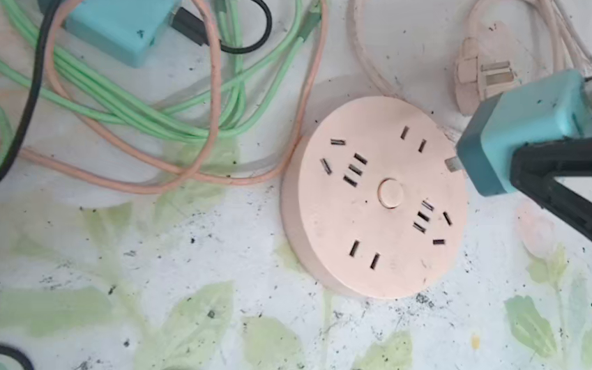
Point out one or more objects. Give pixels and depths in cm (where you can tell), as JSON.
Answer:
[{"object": "thin black cable", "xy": [31, 97]}, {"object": "round pink socket disc", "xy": [374, 198], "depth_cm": 24.1}]

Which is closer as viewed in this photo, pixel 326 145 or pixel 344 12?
pixel 326 145

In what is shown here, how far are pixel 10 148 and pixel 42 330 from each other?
0.070m

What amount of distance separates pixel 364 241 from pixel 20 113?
0.159m

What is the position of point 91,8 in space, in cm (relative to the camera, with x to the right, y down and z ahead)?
(-8.2, -7.0, 21.7)

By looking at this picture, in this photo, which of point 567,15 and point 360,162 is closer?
point 360,162

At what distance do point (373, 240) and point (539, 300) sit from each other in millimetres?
146

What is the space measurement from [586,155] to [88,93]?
0.211 meters

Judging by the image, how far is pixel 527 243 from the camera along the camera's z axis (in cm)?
30.0

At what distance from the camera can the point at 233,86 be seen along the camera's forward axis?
247 mm

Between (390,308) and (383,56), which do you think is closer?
(390,308)

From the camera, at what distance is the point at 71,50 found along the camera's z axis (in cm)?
23.8

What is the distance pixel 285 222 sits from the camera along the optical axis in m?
0.252

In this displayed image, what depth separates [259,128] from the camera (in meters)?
0.259

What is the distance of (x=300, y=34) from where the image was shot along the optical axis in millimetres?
266

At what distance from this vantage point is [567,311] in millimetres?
302

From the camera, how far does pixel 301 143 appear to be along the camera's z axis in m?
0.244

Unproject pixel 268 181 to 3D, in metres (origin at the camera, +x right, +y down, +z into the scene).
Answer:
(-0.012, -0.002, 0.257)
